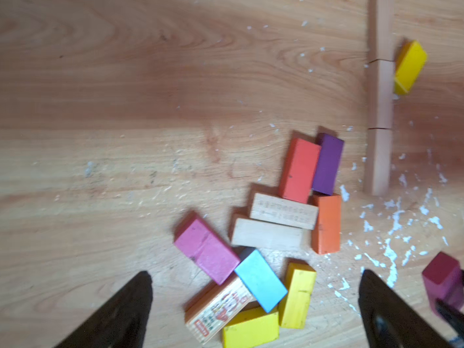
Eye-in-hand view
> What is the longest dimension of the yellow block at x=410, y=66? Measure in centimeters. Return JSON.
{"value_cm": 6.5}
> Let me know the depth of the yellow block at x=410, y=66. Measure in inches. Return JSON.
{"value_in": 11.0}
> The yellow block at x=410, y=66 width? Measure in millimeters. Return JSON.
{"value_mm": 35}
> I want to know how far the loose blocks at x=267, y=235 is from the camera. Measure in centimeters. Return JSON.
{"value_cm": 22.5}
